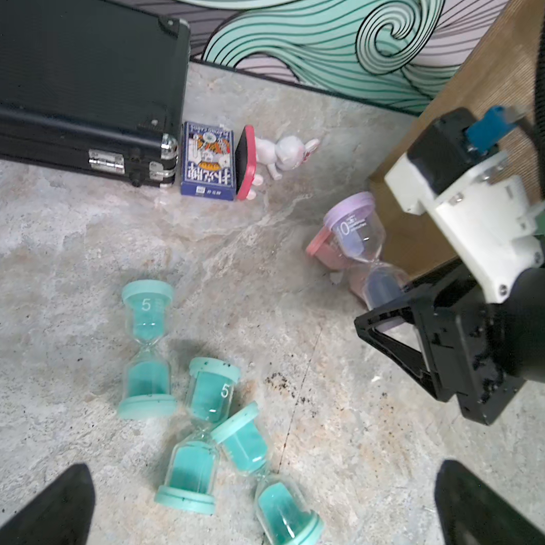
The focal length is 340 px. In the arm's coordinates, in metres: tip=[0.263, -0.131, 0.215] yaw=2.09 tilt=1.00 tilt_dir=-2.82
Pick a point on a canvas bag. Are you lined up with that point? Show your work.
Canvas bag: pixel (522, 87)
Going straight down, the gripper lands at: (190, 476)
Offset right in the picture: about 0.225 m
Offset up in the picture: about 0.261 m
Picture right, in the arm's axes = (cos(yaw), sin(yaw)) = (cos(2.09), sin(2.09)) = (-0.496, 0.868)
Picture up, in the arm's axes = (-sin(yaw), cos(yaw)) = (-0.868, -0.496)
Move = offset right * picture right + offset up * picture up = 0.225 * (-0.496, 0.868) + 0.261 * (-0.868, -0.496) = (-0.338, 0.066) m
Target = tip + move = (0.263, -0.131) + (-0.338, 0.066) = (-0.075, -0.065) m
Length of the move = sqrt((-0.338)^2 + 0.066^2) = 0.344 m
Lined up (within 0.02 m)? 0.344 >= 0.02, so no
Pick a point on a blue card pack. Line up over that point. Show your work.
Blue card pack: pixel (207, 165)
Going straight down, the gripper lands at: (190, 476)
Offset right in the picture: about -0.009 m (measured in the arm's xy plane; from this camera angle, the point appears right of the landing spot)
Offset up in the picture: about 0.287 m
Picture right, in the arm's axes = (cos(yaw), sin(yaw)) = (cos(2.09), sin(2.09)) = (-0.496, 0.868)
Picture up, in the arm's axes = (-sin(yaw), cos(yaw)) = (-0.868, -0.496)
Move = offset right * picture right + offset up * picture up = -0.009 * (-0.496, 0.868) + 0.287 * (-0.868, -0.496) = (-0.245, -0.150) m
Target = tip + move = (0.263, -0.131) + (-0.245, -0.150) = (0.018, -0.281) m
Length of the move = sqrt((-0.245)^2 + (-0.150)^2) = 0.287 m
Lined up already (within 0.02 m)? 0.287 >= 0.02, so no
